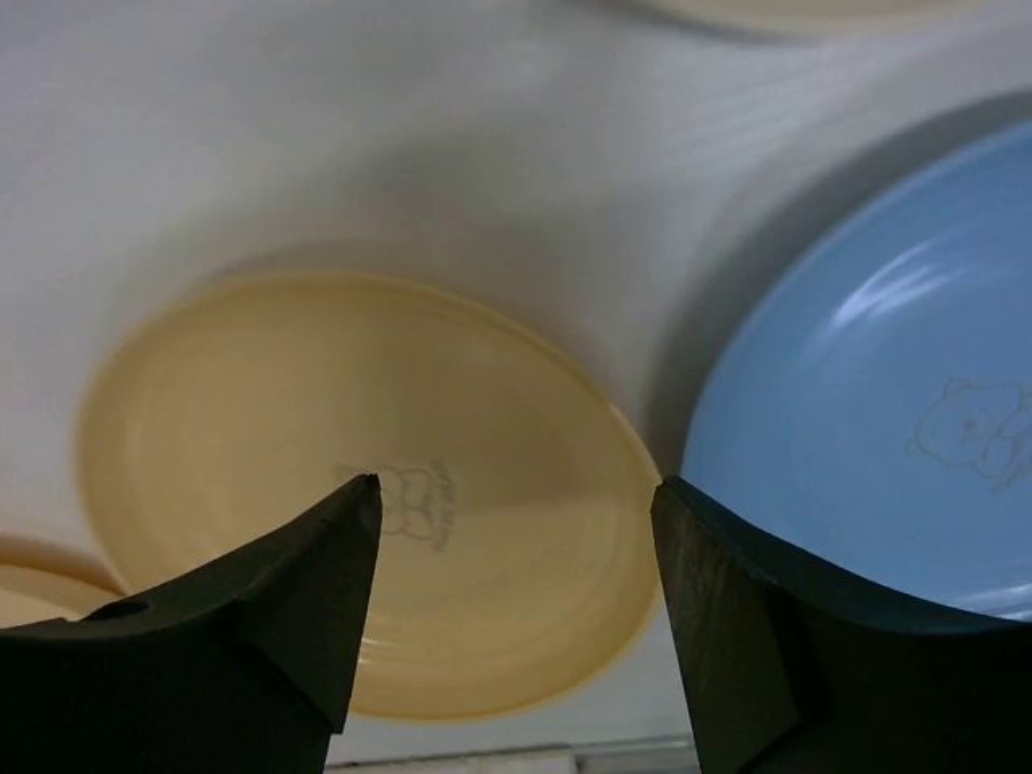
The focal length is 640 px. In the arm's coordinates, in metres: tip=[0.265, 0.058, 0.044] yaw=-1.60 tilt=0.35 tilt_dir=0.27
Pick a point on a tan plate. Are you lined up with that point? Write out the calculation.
Tan plate: at (292, 420)
Going straight down, the gripper lands at: (535, 375)
Gap right in the picture ≈ -0.081 m
Gap up in the picture ≈ -0.021 m
Picture right, in the arm's axes = (cos(yaw), sin(yaw)) = (cos(-1.60), sin(-1.60)) = (-0.029, -1.000)
Picture up, in the arm's axes = (-sin(yaw), cos(yaw)) = (1.000, -0.029)
Move = gap right × picture right + gap up × picture up = -0.081 × (-0.029, -1.000) + (-0.021) × (1.000, -0.029) = (-0.019, 0.082) m
Goal = tip + move = (0.265, 0.058) + (-0.019, 0.082) = (0.246, 0.140) m
Distance to move = √((-0.019)² + 0.082²) = 0.084 m
Lined up (within 0.02 m)? 0.084 ≥ 0.02, so no
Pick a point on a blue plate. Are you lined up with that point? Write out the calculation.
Blue plate: at (871, 405)
Going straight down, the gripper lands at: (535, 375)
Gap right in the picture ≈ 0.103 m
Gap up in the picture ≈ -0.006 m
Picture right, in the arm's axes = (cos(yaw), sin(yaw)) = (cos(-1.60), sin(-1.60)) = (-0.029, -1.000)
Picture up, in the arm's axes = (-sin(yaw), cos(yaw)) = (1.000, -0.029)
Move = gap right × picture right + gap up × picture up = 0.103 × (-0.029, -1.000) + (-0.006) × (1.000, -0.029) = (-0.009, -0.103) m
Goal = tip + move = (0.265, 0.058) + (-0.009, -0.103) = (0.256, -0.045) m
Distance to move = √((-0.009)² + (-0.103)²) = 0.103 m
Lined up (within 0.02 m)? 0.103 ≥ 0.02, so no
